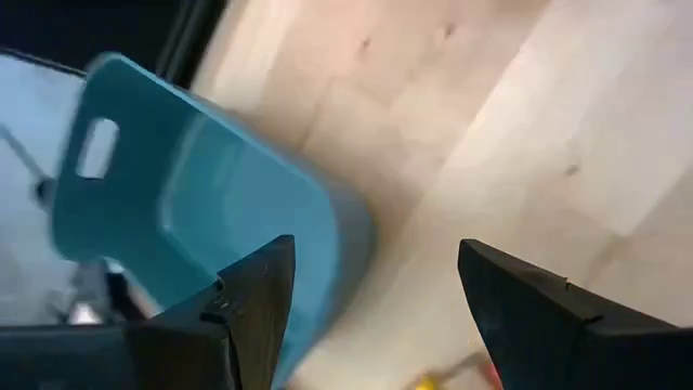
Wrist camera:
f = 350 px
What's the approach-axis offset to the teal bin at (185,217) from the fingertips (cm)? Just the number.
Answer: 17.0
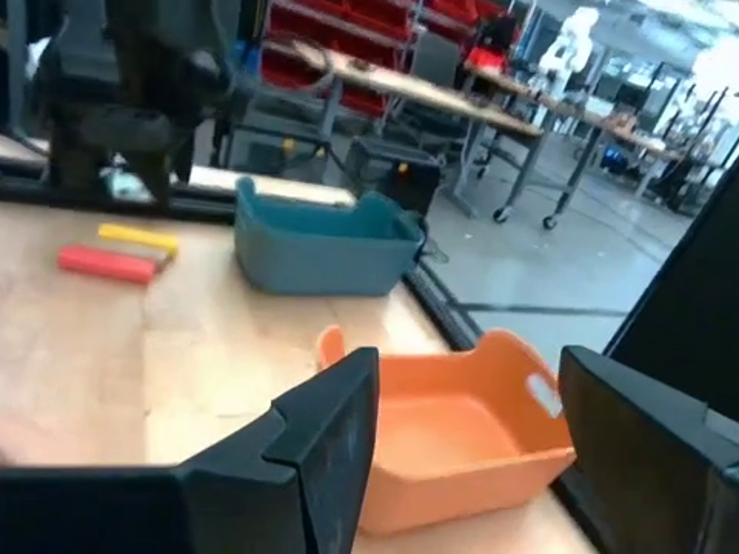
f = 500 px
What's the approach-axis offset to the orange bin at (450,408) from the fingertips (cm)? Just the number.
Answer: 29.3
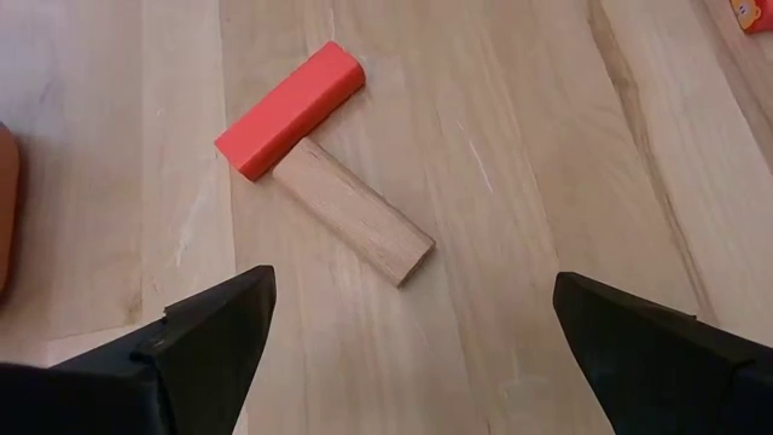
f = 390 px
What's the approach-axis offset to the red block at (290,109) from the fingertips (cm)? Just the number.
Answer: 9.7
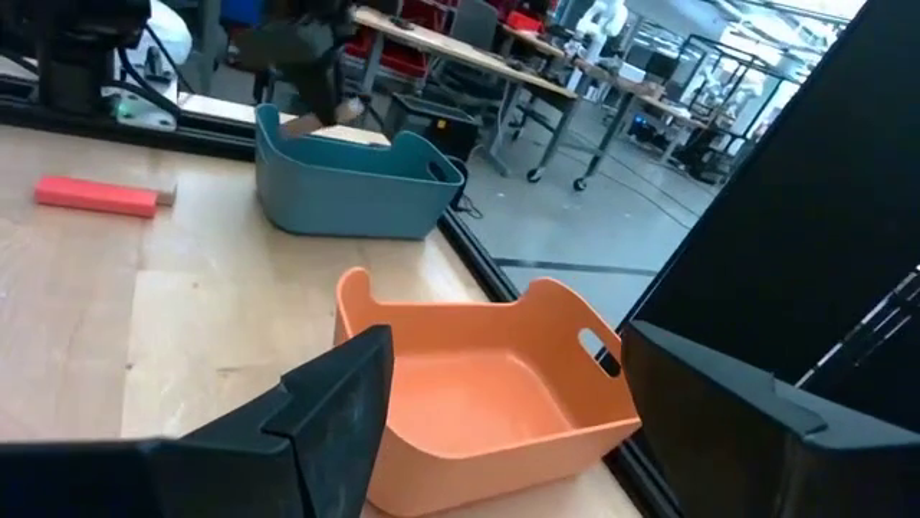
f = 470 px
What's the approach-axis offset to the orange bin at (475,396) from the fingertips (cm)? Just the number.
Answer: 19.6
